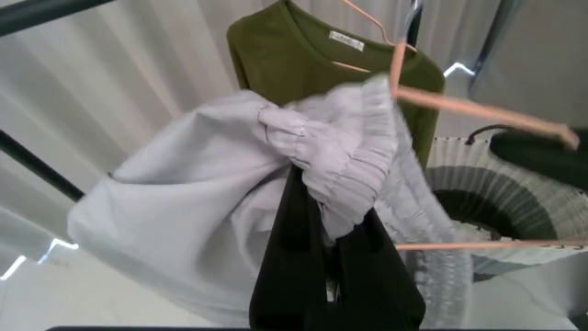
The spot at (559,281) sits 42.0 inches from the camera.
Looking through the camera, the spot at (520,207) is about 39.2 inches away.
The camera is separated from the spot at (133,79) by 43.7 inches.
From the spot at (504,212) to the spot at (491,76) it is 33.7 inches.
Out of the spot at (560,83) and the spot at (491,76), closest to the camera is the spot at (560,83).
Going straight from the spot at (133,79) to the spot at (560,83) covers 69.4 inches.
